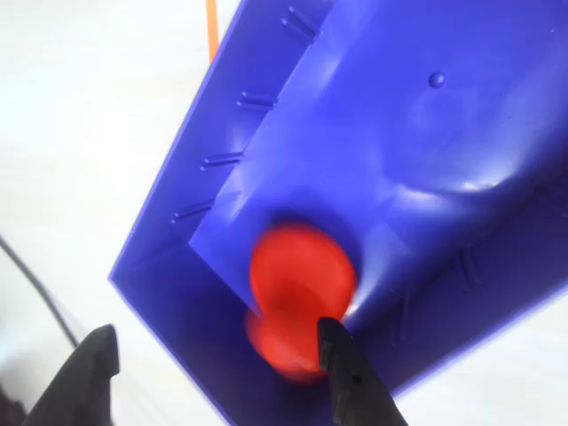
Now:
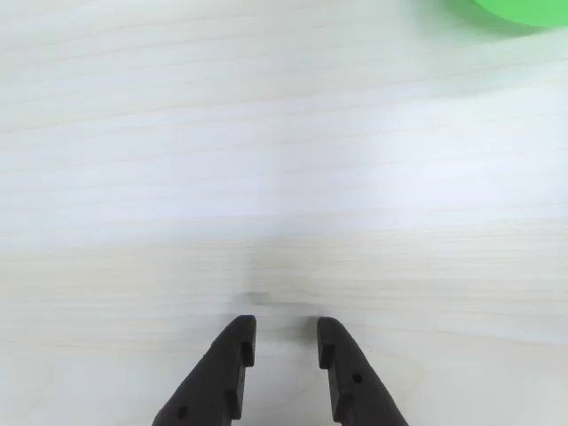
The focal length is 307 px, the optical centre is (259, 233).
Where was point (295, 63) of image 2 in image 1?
out of view
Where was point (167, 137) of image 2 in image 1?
out of view
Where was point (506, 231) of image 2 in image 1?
out of view
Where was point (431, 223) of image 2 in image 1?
out of view
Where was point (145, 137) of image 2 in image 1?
out of view
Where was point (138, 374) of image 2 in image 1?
out of view
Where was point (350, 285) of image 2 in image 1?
out of view
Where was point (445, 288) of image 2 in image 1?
out of view
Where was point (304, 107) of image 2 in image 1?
out of view
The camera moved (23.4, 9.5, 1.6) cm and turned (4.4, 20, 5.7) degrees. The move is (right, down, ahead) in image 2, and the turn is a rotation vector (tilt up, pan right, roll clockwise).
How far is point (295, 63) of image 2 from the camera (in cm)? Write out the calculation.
In image 1: out of view, so can't triangulate
Depth: about 12.7 cm
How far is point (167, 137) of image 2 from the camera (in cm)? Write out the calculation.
In image 1: out of view, so can't triangulate
Depth: about 13.6 cm
